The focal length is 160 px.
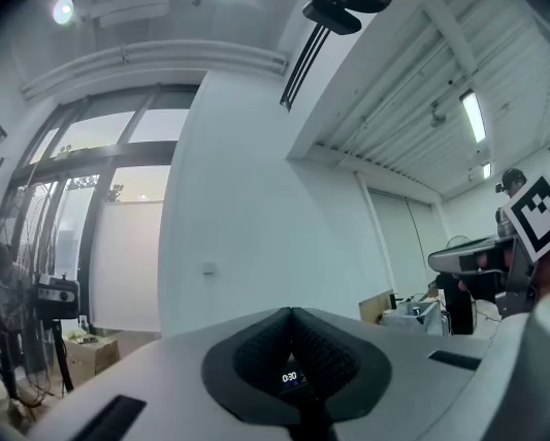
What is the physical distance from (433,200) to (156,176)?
6735 mm

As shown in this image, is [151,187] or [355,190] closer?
[151,187]

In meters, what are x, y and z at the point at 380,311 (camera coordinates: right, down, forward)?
(1.215, 1.052, 1.401)

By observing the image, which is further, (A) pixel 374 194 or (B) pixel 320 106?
(A) pixel 374 194

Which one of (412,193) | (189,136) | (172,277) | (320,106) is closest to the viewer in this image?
(172,277)

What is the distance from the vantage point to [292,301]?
1231 millimetres

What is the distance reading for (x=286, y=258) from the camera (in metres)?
1.38

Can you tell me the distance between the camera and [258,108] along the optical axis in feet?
7.22

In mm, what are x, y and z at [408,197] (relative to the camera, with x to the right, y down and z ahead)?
(3390, -651, 3201)

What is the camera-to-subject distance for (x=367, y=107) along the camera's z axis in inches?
59.07

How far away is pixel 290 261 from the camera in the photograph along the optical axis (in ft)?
4.51

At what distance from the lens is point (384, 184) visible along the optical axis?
8.560ft

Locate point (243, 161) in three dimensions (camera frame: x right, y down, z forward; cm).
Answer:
(-35.5, -64.7, 167.3)

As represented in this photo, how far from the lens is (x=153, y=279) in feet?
4.15

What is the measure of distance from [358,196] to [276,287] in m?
1.76

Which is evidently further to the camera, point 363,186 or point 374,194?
point 374,194

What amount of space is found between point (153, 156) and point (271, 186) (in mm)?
1601

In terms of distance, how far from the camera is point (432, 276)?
2482 millimetres

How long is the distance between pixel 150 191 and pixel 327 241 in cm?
211.0

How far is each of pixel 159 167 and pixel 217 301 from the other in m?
1.78

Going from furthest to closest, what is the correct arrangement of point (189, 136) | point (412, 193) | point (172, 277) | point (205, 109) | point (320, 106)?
1. point (412, 193)
2. point (205, 109)
3. point (189, 136)
4. point (320, 106)
5. point (172, 277)

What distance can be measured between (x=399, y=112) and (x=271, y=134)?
174.1 centimetres

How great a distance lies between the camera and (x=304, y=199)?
5.659ft
